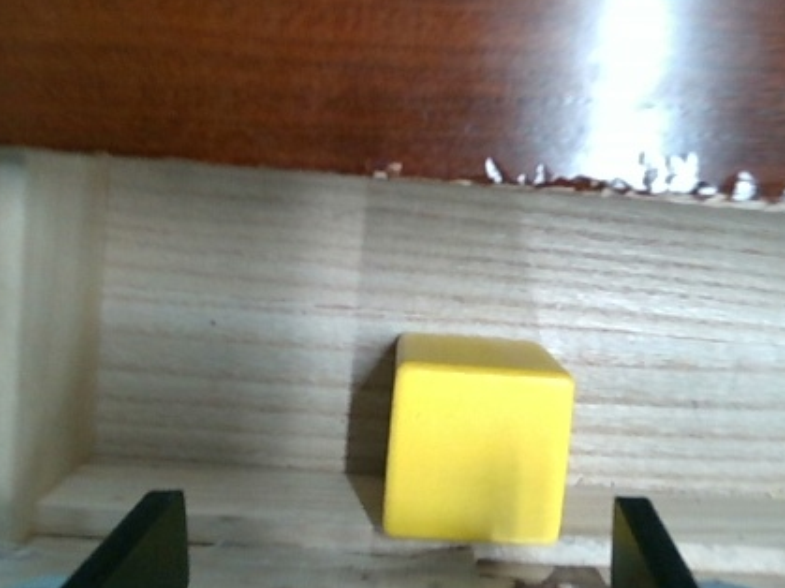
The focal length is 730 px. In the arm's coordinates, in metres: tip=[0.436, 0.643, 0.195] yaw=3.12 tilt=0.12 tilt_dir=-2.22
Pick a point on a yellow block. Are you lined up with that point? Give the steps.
Yellow block: pixel (480, 441)
Where the gripper would land: (404, 464)
Gap right in the image ≈ 0.021 m
Gap up in the image ≈ 0.005 m
Image right, in the arm's axes = (cos(yaw), sin(yaw)) = (cos(3.12), sin(3.12)) = (-1.000, 0.022)
Image up, in the arm's axes = (-sin(yaw), cos(yaw)) = (-0.022, -1.000)
Move = gap right × image right + gap up × image up = 0.021 × (-1.000, 0.022) + 0.005 × (-0.022, -1.000) = (-0.021, -0.005) m
Goal = tip + move = (0.436, 0.643) + (-0.021, -0.005) = (0.415, 0.638) m
Length of the move = √((-0.021)² + (-0.005)²) = 0.022 m
Lined up (within 0.02 m)? 0.022 ≥ 0.02, so no
